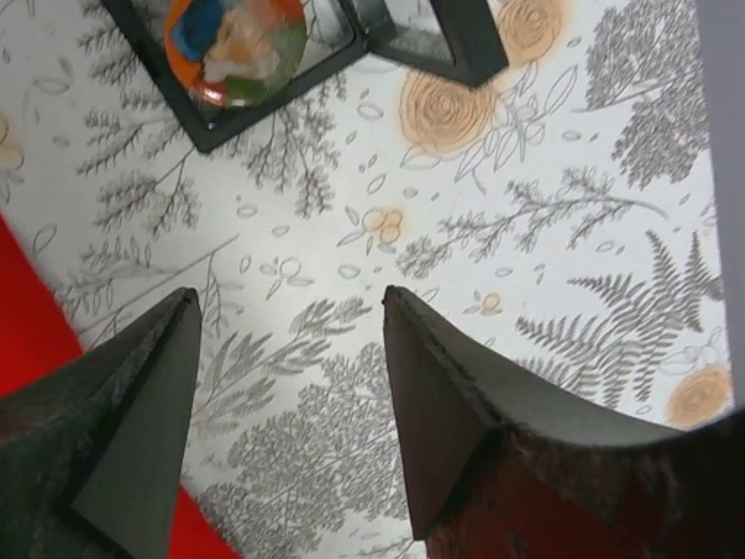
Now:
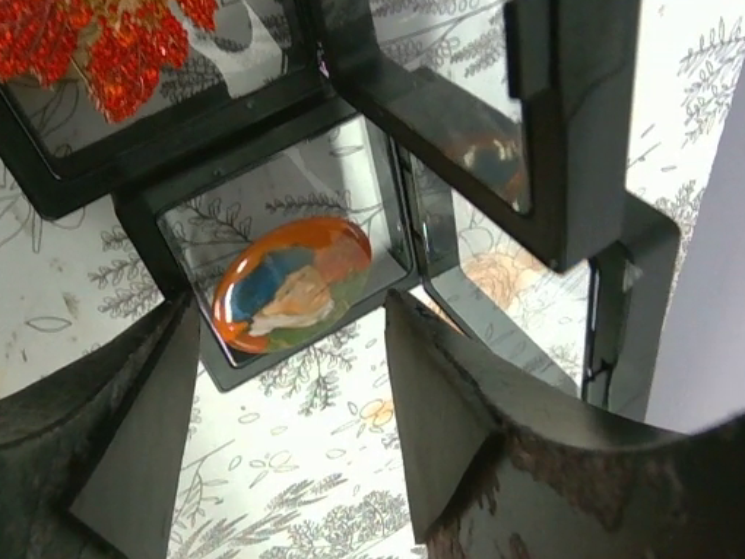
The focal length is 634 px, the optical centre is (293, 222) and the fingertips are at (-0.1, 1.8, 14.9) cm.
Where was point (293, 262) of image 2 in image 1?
out of view
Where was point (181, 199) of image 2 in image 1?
out of view
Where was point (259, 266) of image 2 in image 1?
out of view
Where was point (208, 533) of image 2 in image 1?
[236, 350]
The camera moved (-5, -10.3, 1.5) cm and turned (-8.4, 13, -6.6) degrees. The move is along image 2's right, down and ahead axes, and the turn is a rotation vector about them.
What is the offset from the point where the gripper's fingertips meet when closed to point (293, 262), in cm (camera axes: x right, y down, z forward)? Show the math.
Same point in image 1: out of view, so can't triangulate
Depth ~ 14.8 cm
Right of the camera = (x - centre x) * depth / focal length = (293 - 293) * 14.8 / 634 = 0.0 cm
Down from the camera = (y - centre y) * depth / focal length = (262 - 222) * 14.8 / 634 = 0.9 cm
From the fingertips = (right, down, depth) - fingertips = (0.0, 0.9, 14.8) - (-0.1, 1.8, 14.9) = (0.1, -0.9, -0.1) cm
Between the fingers? maybe
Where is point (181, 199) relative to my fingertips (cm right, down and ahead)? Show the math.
Same point in image 1: out of view, so can't triangulate
Depth ~ 13.8 cm
Right of the camera = (x - centre x) * depth / focal length = (181 - 293) * 13.8 / 634 = -2.4 cm
Down from the camera = (y - centre y) * depth / focal length = (199 - 222) * 13.8 / 634 = -0.5 cm
From the fingertips = (right, down, depth) - fingertips = (-2.4, -0.5, 13.8) - (-0.1, 1.8, 14.9) = (-2.3, -2.3, -1.1) cm
Between the fingers? no
